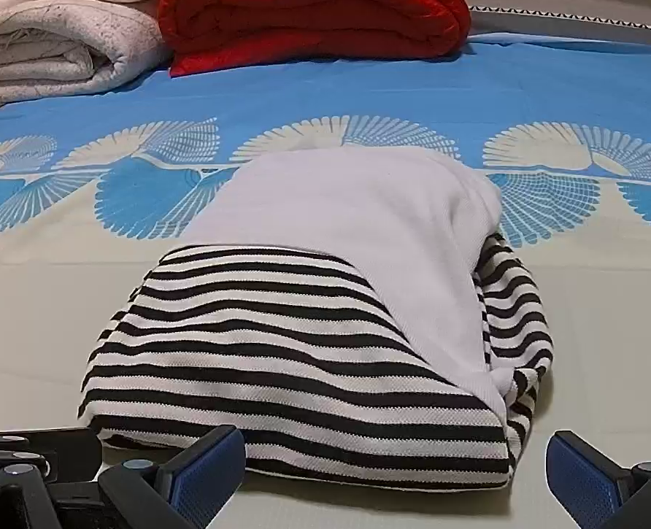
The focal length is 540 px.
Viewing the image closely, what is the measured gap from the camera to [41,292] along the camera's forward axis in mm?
470

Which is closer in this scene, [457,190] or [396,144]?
[457,190]

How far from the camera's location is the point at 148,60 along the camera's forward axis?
1009mm

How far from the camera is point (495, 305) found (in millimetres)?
337

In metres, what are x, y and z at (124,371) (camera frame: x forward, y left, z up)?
(0.288, 0.114, -0.057)

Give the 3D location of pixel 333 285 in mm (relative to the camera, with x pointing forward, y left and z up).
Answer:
(311, -4, -12)

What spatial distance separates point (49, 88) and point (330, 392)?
1073 mm

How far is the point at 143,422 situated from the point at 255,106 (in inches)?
24.30

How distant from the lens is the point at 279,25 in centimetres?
93.2

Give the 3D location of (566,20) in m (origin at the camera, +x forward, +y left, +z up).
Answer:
(1.165, -0.576, 0.626)

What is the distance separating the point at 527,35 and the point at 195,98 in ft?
2.250

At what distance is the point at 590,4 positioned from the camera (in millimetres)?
1184

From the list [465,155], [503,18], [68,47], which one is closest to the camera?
[465,155]

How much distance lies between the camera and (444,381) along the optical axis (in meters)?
0.258

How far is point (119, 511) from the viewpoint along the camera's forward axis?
75 mm

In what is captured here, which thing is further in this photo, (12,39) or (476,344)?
(12,39)

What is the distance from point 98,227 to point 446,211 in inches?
14.94

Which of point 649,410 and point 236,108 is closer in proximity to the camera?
point 649,410

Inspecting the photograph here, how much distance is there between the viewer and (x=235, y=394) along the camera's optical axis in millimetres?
274

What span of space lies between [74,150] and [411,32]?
59.5 centimetres

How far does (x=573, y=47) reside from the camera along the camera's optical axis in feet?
3.211

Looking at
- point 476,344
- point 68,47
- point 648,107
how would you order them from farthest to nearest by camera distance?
point 68,47
point 648,107
point 476,344

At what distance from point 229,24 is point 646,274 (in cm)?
84.1
